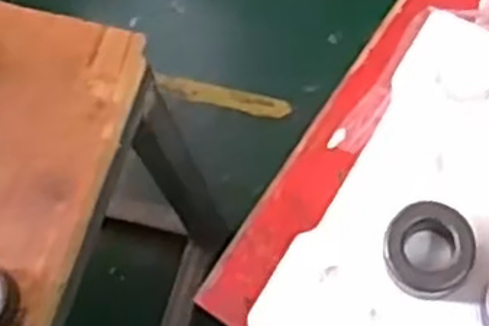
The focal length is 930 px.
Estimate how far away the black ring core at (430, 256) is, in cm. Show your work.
Endpoints: (429, 201), (429, 298)
Physical size ≈ 6.8 cm
Apparent size = 298 − 201 = 97 px
Distance = focal length × physical size ÷ apparent size = 930 × 6.8 ÷ 97 = 65.2 cm
